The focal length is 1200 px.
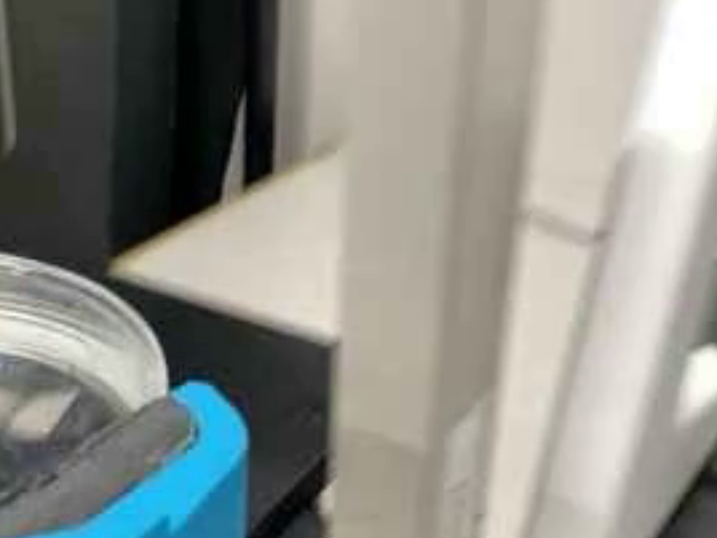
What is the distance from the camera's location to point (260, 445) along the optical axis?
1.109 feet

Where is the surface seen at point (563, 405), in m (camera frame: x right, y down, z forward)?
(0.048, 0.032, 0.283)

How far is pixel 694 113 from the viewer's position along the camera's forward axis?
0.856 ft

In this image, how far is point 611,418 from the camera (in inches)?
10.81

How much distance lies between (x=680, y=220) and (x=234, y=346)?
0.171 meters

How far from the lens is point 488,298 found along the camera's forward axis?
0.249m

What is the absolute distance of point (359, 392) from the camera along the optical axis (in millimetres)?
244

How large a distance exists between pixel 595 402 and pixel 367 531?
6.1 centimetres

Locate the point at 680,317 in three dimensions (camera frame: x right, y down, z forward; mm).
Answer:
(74, 11, 276)

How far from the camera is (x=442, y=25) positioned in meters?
0.207

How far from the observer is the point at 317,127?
1074mm

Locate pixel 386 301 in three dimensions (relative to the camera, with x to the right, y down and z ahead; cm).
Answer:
(0.5, 0.6, 23.2)

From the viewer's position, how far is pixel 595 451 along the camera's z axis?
0.277 metres

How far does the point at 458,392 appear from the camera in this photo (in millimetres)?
248

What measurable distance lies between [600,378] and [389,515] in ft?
0.197
